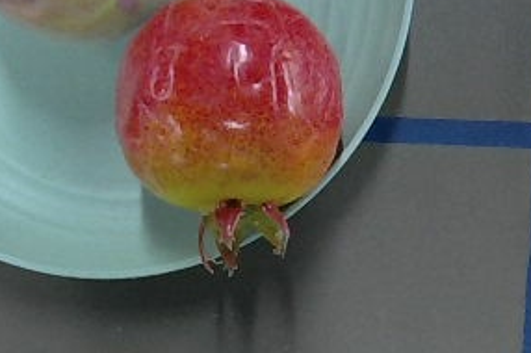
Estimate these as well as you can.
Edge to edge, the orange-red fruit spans 7.7 centimetres.
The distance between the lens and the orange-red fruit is 26.7 centimetres.
